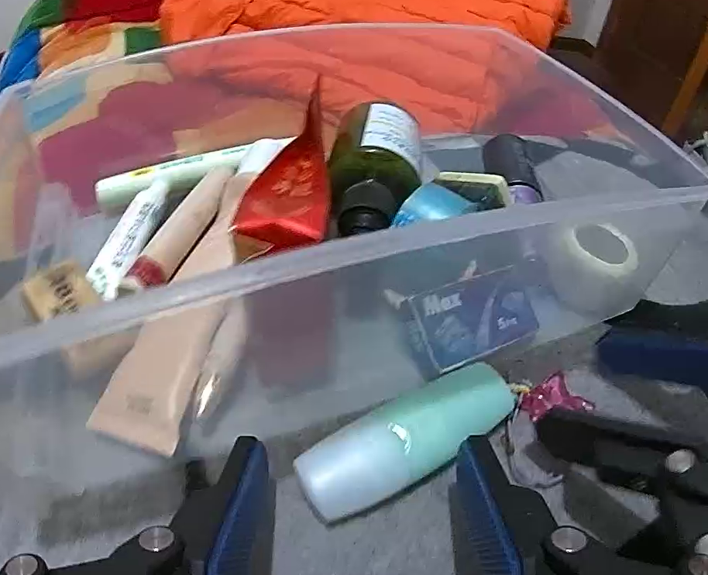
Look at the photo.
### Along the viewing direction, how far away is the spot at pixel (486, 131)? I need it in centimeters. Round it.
27 centimeters

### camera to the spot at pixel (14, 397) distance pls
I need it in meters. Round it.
0.08 meters

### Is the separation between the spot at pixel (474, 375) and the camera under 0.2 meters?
Yes

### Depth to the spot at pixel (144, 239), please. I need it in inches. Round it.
7 inches

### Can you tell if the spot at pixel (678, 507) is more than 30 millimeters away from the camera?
Yes

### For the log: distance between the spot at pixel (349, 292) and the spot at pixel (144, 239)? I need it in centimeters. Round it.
12 centimeters

